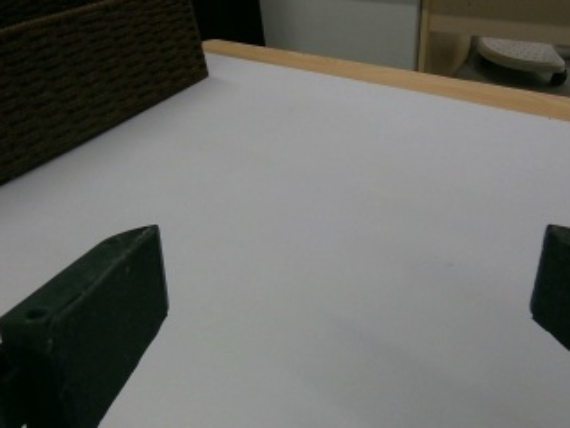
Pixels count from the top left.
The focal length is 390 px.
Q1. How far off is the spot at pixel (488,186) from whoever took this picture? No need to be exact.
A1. 12 in.

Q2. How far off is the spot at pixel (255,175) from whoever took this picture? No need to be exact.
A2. 14 in.

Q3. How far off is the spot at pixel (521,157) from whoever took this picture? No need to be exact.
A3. 12 in.

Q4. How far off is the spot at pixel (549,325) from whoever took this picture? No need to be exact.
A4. 3 in.

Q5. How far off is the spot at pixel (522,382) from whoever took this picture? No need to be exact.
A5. 7 in.

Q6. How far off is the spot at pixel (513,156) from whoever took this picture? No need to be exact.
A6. 13 in.

